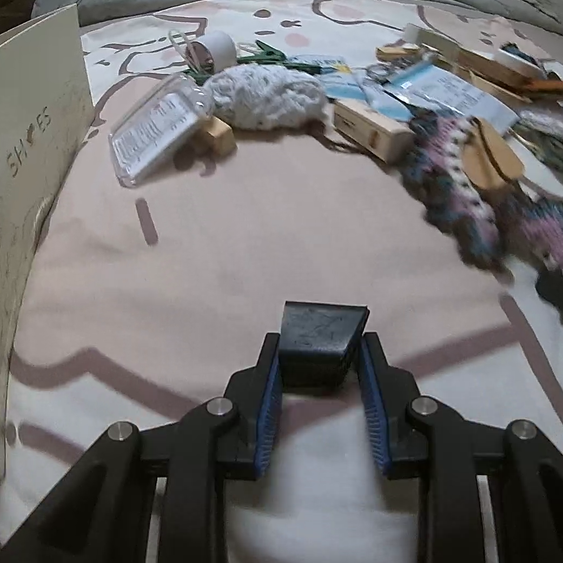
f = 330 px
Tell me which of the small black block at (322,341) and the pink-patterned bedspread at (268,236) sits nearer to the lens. small black block
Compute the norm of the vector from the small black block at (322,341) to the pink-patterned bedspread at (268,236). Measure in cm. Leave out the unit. 6.5
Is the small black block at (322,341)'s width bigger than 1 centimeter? yes
